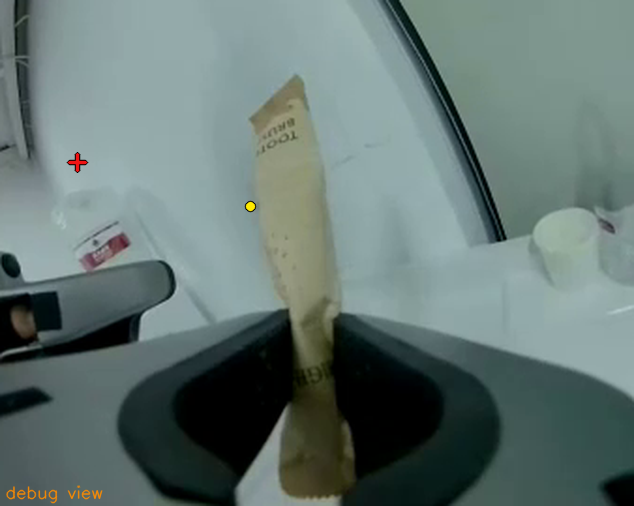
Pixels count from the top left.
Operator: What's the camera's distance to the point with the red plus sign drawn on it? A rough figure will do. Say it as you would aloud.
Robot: one thousand two hundred thirteen millimetres
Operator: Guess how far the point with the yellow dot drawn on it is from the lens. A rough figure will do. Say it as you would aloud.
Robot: five hundred seventy-seven millimetres
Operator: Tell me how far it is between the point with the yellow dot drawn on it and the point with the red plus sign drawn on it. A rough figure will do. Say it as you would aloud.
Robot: one thousand three hundred fifty-six millimetres
